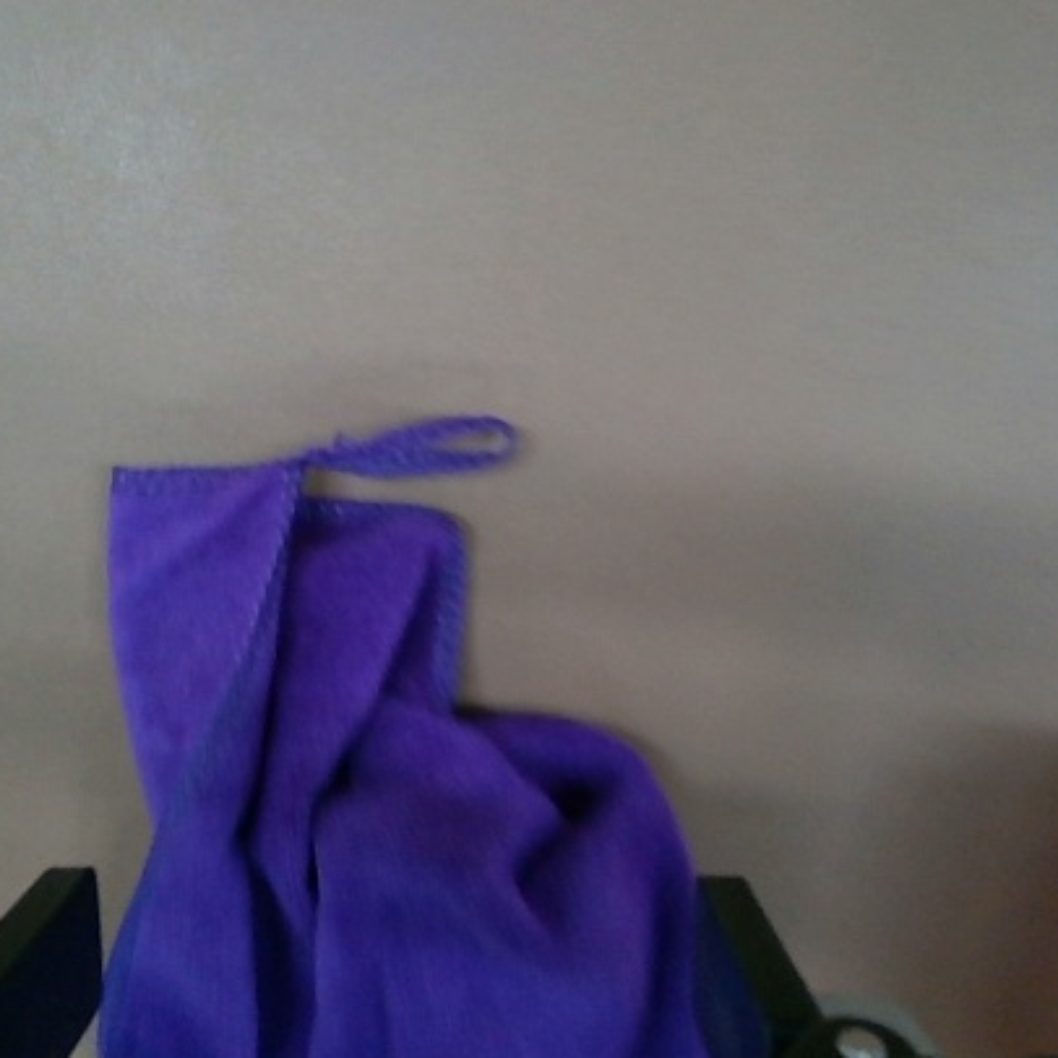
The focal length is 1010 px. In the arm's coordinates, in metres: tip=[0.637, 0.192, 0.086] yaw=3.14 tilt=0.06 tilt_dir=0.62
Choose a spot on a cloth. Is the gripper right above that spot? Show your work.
Cloth: pixel (392, 785)
Where the gripper would land: (435, 751)
Offset right in the picture: about -0.010 m
Offset up in the picture: about -0.007 m
Picture right, in the arm's axes = (cos(yaw), sin(yaw)) = (cos(3.14), sin(3.14)) = (-1.000, 0.002)
Picture up, in the arm's axes = (-sin(yaw), cos(yaw)) = (-0.002, -1.000)
Move = offset right * picture right + offset up * picture up = -0.010 * (-1.000, 0.002) + (-0.007) * (-0.002, -1.000) = (0.010, 0.007) m
Goal = tip + move = (0.637, 0.192) + (0.010, 0.007) = (0.647, 0.199) m
Length of the move = sqrt(0.010^2 + 0.007^2) = 0.012 m
Lined up (within 0.02 m)? 0.012 < 0.02, so yes
